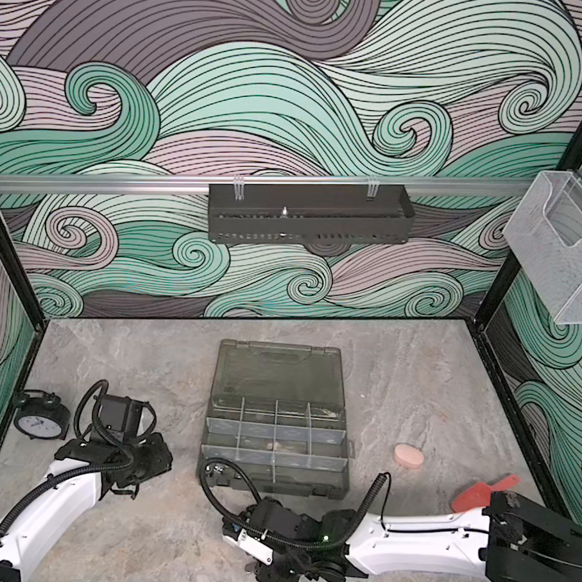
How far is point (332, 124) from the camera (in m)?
0.892
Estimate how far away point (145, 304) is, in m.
1.225
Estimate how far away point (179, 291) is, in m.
1.219
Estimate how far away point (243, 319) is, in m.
1.247
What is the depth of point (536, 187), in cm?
91.4
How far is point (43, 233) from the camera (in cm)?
108.0
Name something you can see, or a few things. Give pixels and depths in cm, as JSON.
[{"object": "black alarm clock", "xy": [41, 415], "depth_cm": 94.9}]
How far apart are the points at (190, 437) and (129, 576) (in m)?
0.295
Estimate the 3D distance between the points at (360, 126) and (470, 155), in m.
0.241
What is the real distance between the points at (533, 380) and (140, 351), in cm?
93.1
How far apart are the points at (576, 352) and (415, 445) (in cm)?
36.6
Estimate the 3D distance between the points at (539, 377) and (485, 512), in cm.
71.6
